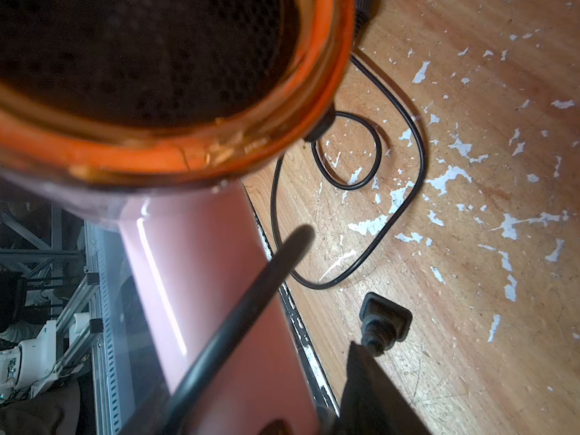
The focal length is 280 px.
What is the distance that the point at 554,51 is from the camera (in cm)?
20.6

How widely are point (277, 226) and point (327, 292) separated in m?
0.095

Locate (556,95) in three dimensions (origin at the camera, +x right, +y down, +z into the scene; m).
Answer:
(0.184, -0.079, 0.204)

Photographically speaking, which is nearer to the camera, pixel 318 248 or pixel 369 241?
pixel 369 241

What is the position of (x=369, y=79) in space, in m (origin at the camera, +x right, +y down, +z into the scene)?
(0.081, -0.134, 0.290)

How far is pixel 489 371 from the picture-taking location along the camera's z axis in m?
0.211

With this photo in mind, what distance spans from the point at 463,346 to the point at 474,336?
0.010 meters

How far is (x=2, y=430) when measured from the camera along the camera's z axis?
0.676 m

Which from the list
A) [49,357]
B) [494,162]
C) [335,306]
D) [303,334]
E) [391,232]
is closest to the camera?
[494,162]

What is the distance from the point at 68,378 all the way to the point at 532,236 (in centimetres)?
103.0

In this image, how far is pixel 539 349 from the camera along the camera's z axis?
0.197m

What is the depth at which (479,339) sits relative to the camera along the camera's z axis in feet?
0.709

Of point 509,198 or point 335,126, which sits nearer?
point 509,198

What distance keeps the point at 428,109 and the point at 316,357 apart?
0.245 metres

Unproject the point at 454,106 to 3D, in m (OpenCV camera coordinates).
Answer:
(0.137, -0.088, 0.242)

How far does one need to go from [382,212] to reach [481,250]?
79mm

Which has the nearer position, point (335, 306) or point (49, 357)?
point (335, 306)

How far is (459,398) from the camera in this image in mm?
220

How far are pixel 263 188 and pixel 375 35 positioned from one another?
204 millimetres

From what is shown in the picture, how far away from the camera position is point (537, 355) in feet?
0.649

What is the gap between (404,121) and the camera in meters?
0.265

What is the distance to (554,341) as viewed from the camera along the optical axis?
194 millimetres

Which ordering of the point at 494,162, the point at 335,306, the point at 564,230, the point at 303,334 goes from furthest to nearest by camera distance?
1. the point at 303,334
2. the point at 335,306
3. the point at 494,162
4. the point at 564,230
